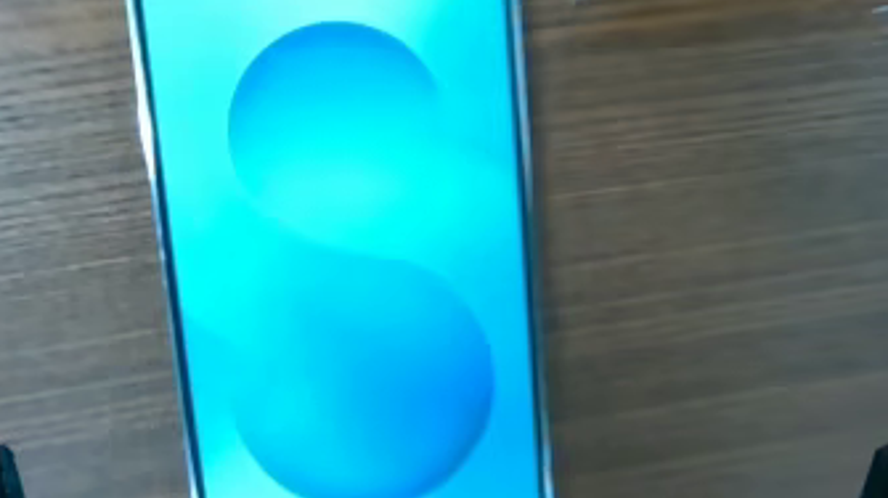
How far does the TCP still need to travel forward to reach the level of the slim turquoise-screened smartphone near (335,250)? 73 mm
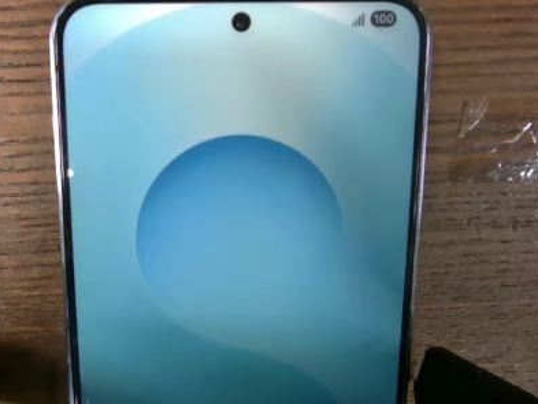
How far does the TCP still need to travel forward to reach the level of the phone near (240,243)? 8 mm
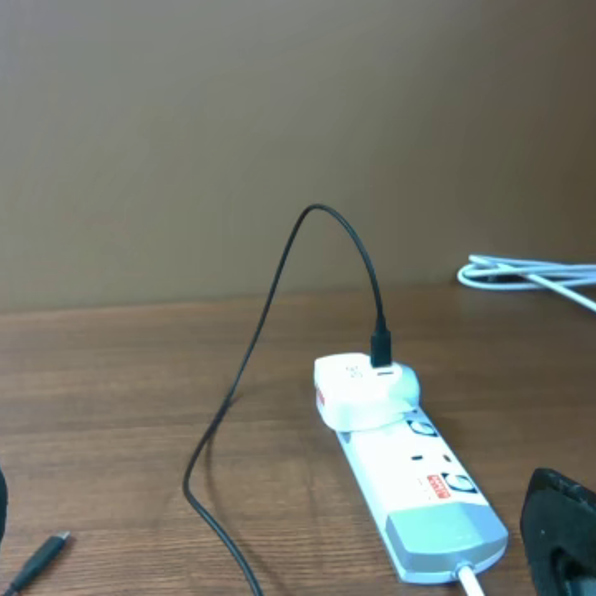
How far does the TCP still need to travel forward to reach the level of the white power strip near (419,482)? 175 mm
